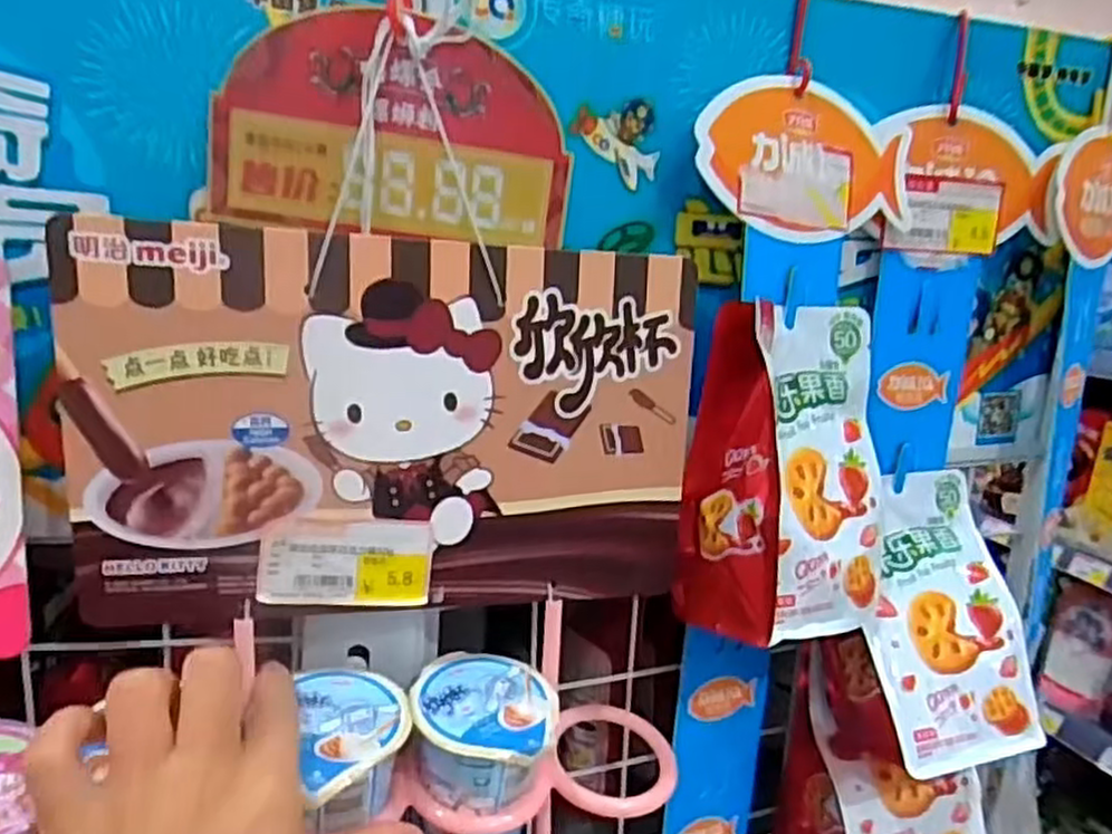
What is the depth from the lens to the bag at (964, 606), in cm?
44.6
